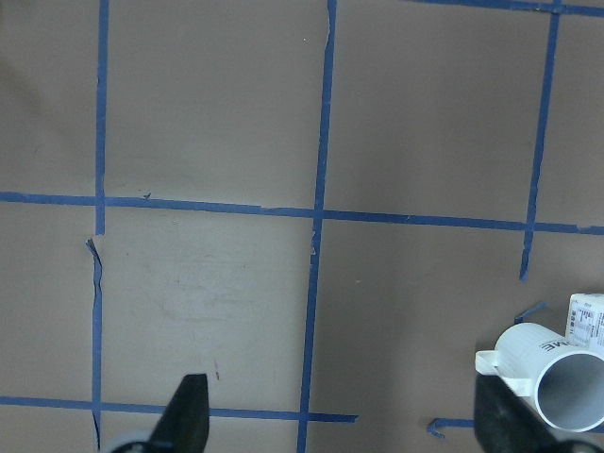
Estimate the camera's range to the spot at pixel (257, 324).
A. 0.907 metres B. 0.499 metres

B.

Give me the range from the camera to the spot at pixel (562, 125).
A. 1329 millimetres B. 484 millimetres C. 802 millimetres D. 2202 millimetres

B.

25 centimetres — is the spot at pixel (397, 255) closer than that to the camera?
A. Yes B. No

B.

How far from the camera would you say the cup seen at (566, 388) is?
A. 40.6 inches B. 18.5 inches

B.

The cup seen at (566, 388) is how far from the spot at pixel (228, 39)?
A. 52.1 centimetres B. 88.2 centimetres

A.

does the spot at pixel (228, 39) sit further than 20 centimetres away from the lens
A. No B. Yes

B.

